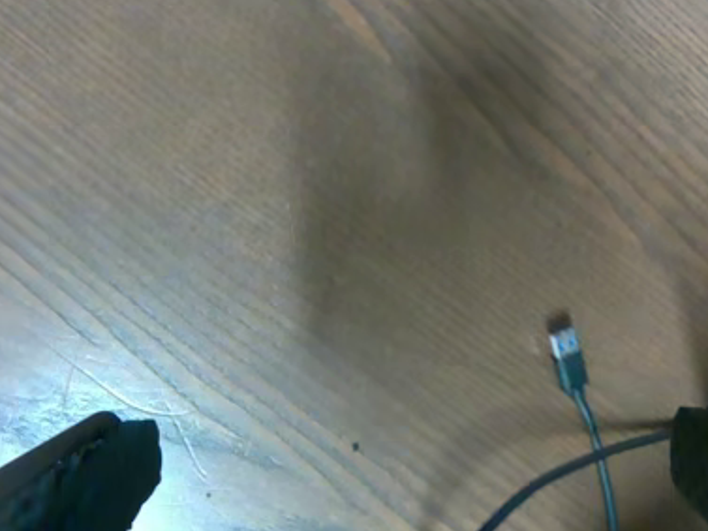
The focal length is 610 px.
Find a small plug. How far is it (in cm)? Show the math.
Position in the image: (562, 333)
Endpoints: (557, 314), (576, 390)
Apparent span = sqrt((576 - 557)**2 + (390 - 314)**2) = 78 px
Actual span ~ 3.8 cm
Depth = focal length * actual span / apparent span = 610 * 3.8 / 78 = 29.7 cm
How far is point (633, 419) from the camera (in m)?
0.305
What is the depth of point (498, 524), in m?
0.280
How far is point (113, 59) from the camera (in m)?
0.266
